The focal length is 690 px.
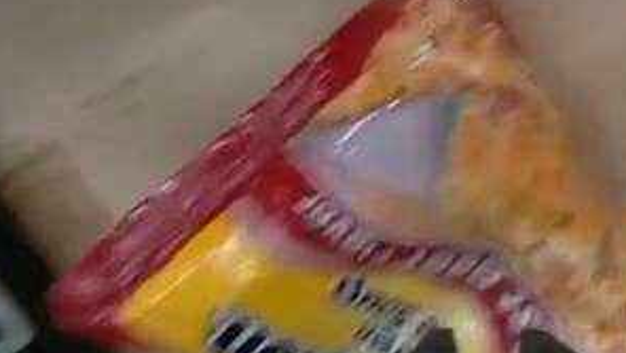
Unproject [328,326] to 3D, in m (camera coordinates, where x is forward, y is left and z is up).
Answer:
(0.166, -0.004, -0.037)

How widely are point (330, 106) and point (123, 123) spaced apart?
94mm

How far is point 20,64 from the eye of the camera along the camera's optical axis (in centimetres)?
22.6

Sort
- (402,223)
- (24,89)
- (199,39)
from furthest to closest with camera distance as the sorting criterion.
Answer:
(24,89) → (199,39) → (402,223)

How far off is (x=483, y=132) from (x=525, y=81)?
16 mm

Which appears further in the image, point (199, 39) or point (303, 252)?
point (199, 39)

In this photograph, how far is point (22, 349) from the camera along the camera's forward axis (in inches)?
9.47

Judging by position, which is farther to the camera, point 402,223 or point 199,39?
point 199,39

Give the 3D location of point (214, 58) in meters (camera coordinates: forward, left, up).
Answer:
(0.199, 0.026, 0.032)

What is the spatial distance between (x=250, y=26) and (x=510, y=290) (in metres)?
0.098

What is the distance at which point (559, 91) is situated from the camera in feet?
0.542

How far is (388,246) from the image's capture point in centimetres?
15.3

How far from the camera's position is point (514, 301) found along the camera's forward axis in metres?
0.155

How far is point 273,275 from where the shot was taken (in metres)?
0.158

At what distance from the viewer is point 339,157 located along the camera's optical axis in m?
0.149

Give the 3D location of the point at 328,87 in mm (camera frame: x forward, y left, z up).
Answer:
(148, -4, 18)

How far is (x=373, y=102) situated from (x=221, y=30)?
0.218 ft

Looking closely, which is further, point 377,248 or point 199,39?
point 199,39

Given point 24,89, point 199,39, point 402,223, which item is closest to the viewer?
point 402,223

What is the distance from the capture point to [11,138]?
0.239 metres

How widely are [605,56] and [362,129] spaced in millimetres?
63

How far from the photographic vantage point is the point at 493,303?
15.7 cm
